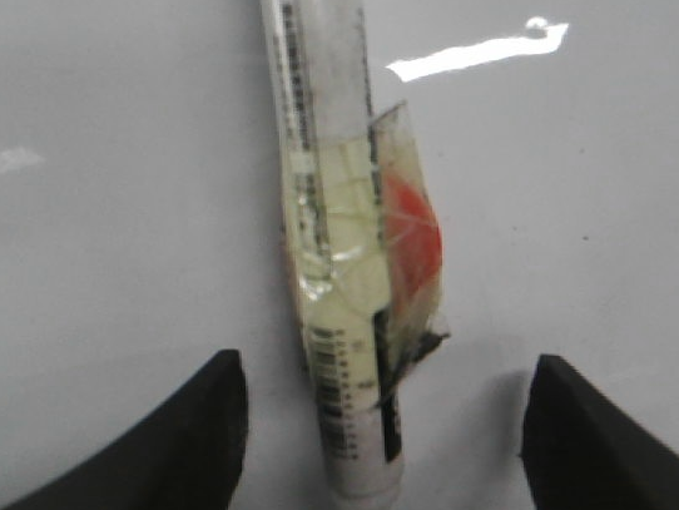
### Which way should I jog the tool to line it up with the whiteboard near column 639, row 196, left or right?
right

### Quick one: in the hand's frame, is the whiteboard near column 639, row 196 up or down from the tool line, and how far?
Up by 3.2 cm.

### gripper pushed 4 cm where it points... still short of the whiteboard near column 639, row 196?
No.

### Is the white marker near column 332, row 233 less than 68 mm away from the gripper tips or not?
Yes.

